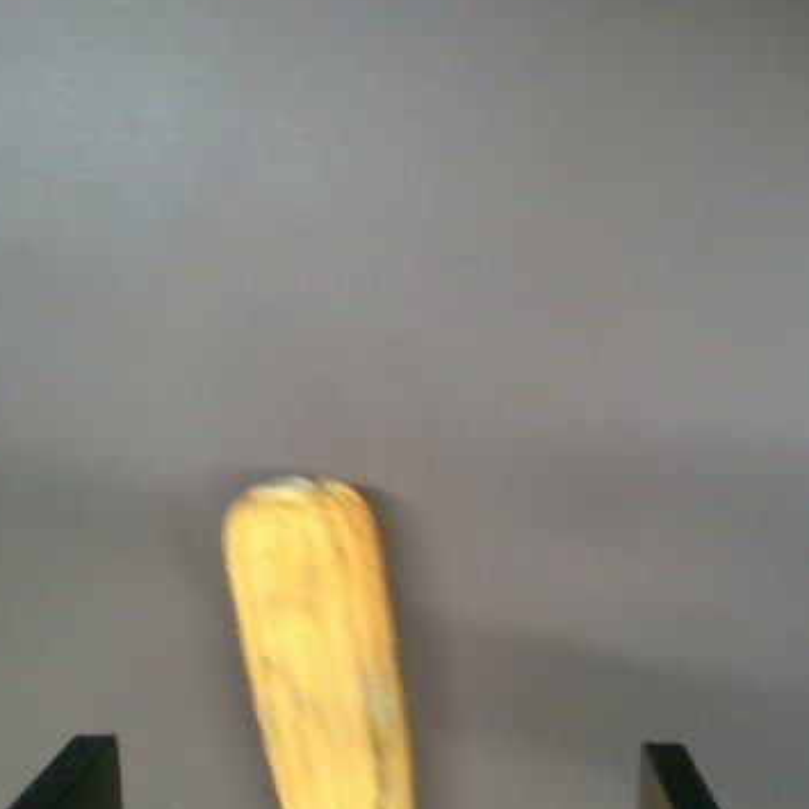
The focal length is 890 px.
Query: The corn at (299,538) sideways from the fingers: how far (millimetres)? Number only. Use signs: + is right.
Result: -34
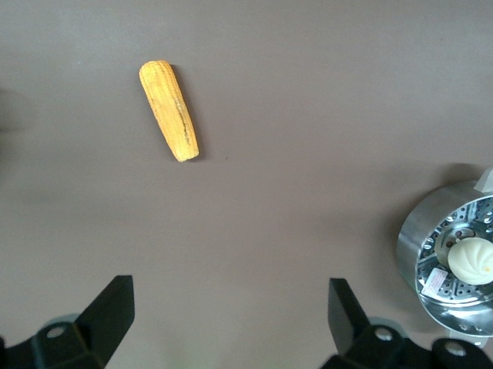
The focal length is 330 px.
Query: The corn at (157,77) sideways from the fingers: how far (millimetres)? Number only. Use signs: + is right.
Result: -127
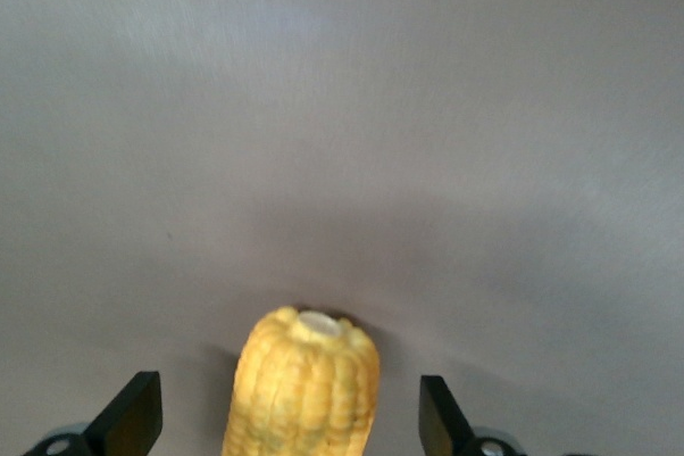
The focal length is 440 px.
Query: The corn sideways from the fingers: how far (millimetres)? Number only. Use signs: + is right.
Result: 5
